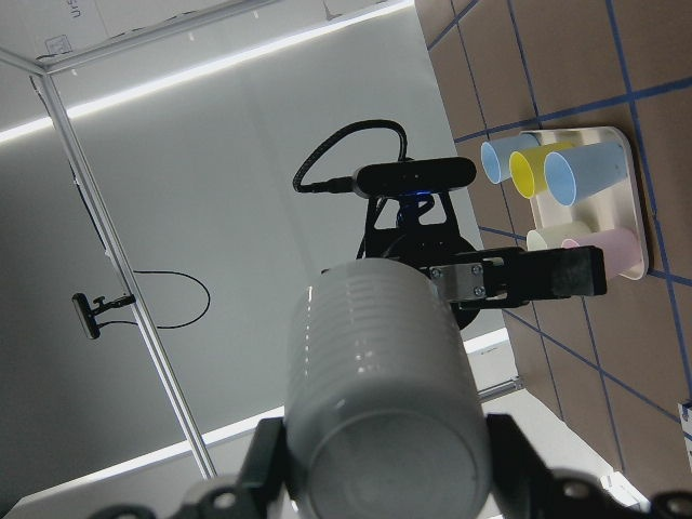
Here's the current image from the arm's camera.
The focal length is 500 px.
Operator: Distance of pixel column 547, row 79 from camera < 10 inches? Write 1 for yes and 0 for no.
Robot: 0
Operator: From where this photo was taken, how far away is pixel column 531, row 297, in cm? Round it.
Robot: 28
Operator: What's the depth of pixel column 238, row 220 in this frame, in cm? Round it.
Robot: 210
